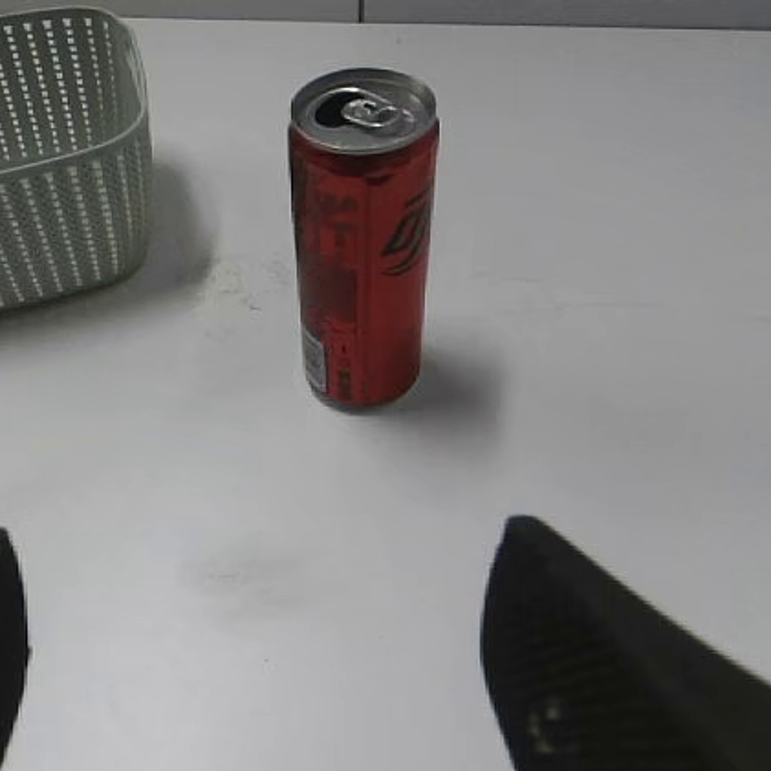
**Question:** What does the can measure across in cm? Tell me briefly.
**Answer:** Something like 5.1 centimetres.

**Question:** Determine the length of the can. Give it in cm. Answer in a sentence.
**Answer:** I make the can about 14.2 centimetres.

